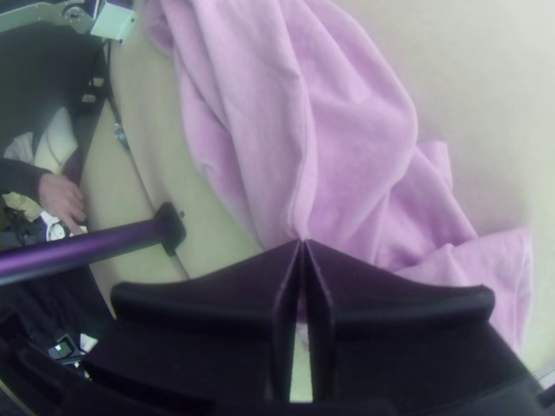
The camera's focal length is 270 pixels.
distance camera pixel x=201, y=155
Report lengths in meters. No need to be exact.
Looks like 0.19 meters.
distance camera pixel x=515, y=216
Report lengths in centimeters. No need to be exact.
12 centimeters.
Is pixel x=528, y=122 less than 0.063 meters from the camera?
No.
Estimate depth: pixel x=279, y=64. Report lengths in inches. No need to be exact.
Depth: 6 inches.
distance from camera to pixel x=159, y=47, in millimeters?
Around 252 millimeters.
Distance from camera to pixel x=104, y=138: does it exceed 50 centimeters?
No.
